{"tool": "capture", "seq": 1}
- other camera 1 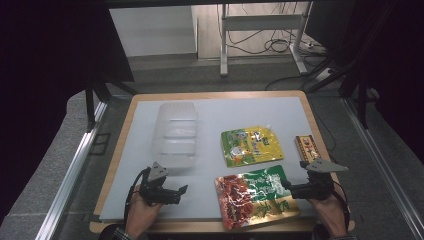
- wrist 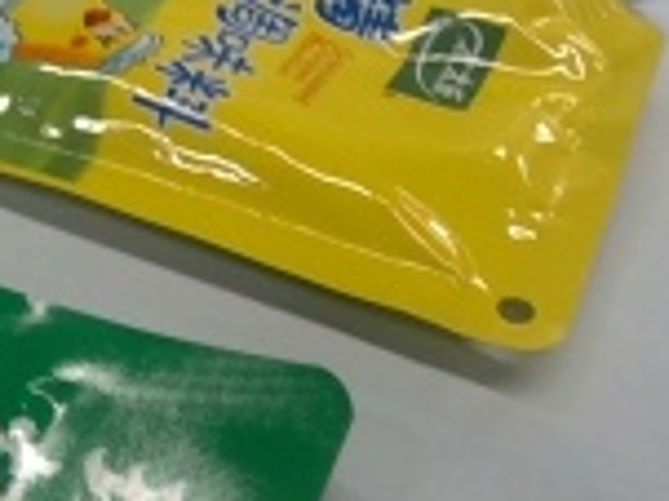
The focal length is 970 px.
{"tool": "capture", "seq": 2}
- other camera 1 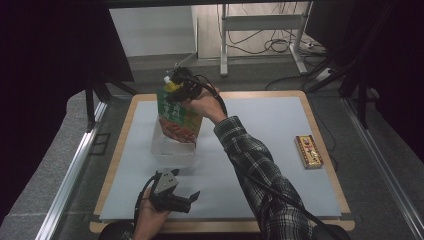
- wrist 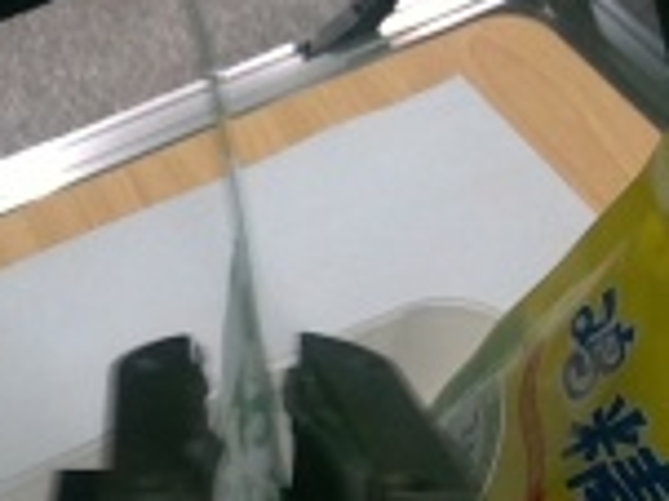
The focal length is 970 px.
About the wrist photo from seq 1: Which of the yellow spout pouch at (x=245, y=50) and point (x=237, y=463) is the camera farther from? The yellow spout pouch at (x=245, y=50)
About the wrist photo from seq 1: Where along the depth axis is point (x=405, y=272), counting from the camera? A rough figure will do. 19 cm
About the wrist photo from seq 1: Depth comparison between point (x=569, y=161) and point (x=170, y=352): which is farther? Point (x=569, y=161)
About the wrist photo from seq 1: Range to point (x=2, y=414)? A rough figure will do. 16 cm
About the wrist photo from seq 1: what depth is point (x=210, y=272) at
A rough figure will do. 20 cm
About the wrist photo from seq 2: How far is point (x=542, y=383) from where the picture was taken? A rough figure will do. 20 cm
